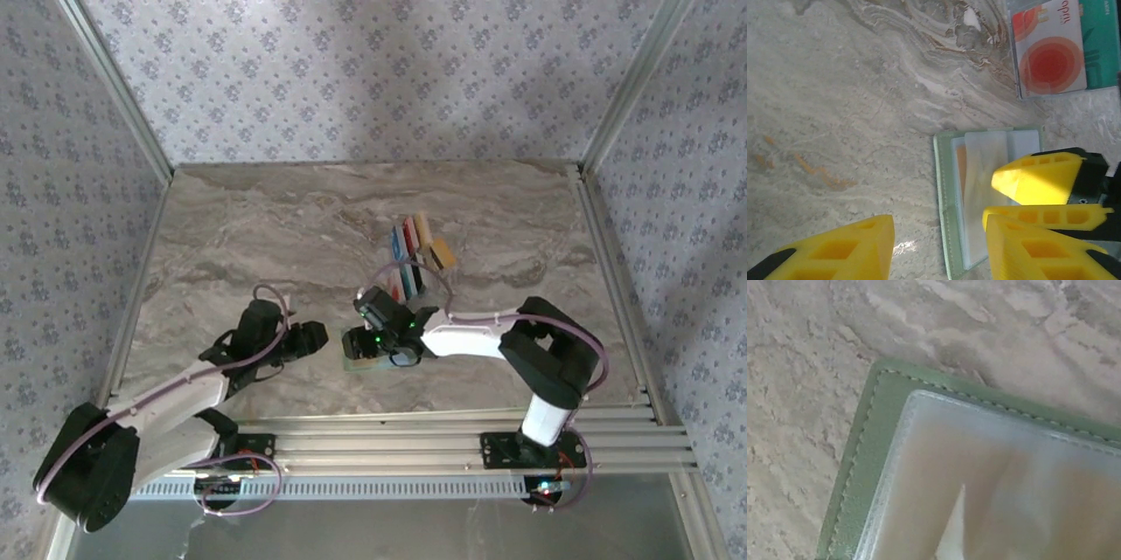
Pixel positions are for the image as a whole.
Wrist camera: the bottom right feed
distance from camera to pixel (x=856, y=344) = 119 mm.
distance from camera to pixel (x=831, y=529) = 120 mm.
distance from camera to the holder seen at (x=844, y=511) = 119 mm.
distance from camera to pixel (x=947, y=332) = 110 mm.
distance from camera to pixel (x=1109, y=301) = 98 mm.
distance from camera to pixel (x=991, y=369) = 106 mm.
